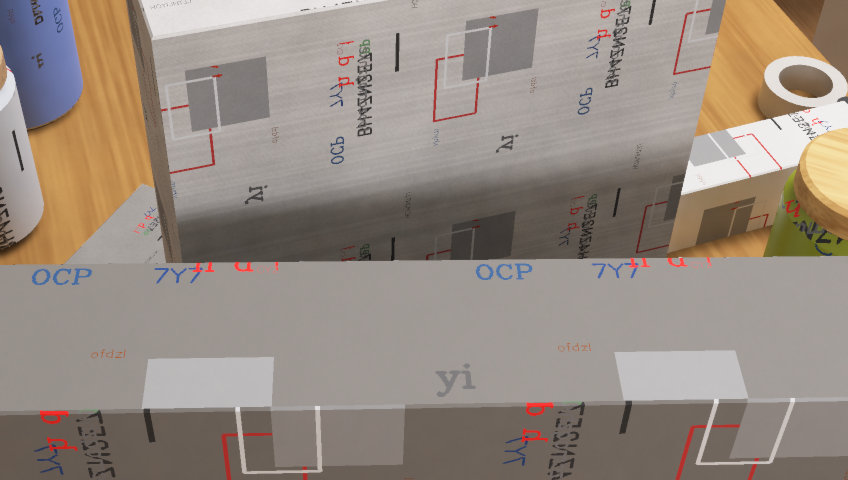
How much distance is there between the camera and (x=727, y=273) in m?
0.397

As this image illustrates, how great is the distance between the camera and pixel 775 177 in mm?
686

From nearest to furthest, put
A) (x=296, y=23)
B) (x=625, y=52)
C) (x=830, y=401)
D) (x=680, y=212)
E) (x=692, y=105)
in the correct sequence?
1. (x=830, y=401)
2. (x=296, y=23)
3. (x=625, y=52)
4. (x=692, y=105)
5. (x=680, y=212)

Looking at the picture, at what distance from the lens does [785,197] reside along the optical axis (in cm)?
54.9

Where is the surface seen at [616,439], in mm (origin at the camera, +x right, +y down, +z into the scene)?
(55, 57, 372)

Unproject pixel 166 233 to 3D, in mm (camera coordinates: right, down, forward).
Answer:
(-95, -2, 484)

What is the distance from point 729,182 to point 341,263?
1.104 feet

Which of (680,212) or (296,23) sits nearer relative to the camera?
(296,23)

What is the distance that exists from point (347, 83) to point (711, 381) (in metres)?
0.144

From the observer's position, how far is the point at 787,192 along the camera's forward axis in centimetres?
55.1

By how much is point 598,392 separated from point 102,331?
0.462 feet

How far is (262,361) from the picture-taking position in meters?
0.366

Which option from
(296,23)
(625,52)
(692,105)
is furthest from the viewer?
(692,105)

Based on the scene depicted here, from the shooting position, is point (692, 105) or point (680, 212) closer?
point (692, 105)

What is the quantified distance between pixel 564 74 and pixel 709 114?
0.365 m

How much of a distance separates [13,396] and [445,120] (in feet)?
0.540

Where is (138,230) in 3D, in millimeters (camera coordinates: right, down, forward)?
(-143, -5, 657)

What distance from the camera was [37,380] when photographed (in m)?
0.359

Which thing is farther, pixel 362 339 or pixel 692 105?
pixel 692 105

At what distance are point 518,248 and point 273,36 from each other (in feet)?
0.479

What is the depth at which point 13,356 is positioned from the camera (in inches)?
14.35

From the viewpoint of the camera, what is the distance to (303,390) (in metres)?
0.359

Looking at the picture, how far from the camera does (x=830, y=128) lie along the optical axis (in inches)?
27.85
